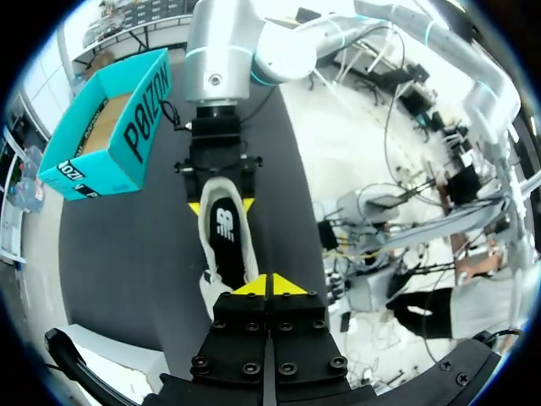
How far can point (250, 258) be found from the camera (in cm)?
26.6

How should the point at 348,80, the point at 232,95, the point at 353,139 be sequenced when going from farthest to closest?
the point at 348,80, the point at 353,139, the point at 232,95

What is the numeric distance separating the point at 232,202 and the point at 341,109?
217.8 centimetres

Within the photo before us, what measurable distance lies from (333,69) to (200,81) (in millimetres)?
3309

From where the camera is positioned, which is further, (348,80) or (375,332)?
(348,80)

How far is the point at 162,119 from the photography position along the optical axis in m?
0.385

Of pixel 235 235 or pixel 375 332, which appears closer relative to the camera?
pixel 235 235

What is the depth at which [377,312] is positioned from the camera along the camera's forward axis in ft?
3.685

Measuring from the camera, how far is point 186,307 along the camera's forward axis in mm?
273

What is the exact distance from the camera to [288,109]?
160.4cm

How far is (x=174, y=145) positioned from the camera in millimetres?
372

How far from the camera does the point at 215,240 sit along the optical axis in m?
0.289

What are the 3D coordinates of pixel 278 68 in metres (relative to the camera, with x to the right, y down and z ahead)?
(0.010, -0.213, 0.213)

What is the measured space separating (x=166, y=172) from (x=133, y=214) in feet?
0.395

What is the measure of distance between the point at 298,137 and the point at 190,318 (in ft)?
5.088

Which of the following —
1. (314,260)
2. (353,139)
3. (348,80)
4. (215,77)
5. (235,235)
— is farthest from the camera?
(348,80)

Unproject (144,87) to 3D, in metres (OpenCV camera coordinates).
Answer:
(-0.281, -0.266, 0.249)

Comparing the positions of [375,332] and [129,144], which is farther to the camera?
[375,332]

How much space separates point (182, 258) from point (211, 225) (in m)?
0.096

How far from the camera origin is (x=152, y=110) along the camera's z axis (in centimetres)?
32.3

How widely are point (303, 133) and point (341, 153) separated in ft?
1.345

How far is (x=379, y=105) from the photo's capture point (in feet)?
7.526

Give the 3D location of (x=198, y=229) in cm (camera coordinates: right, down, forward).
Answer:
(-14.5, 4.2, 32.9)
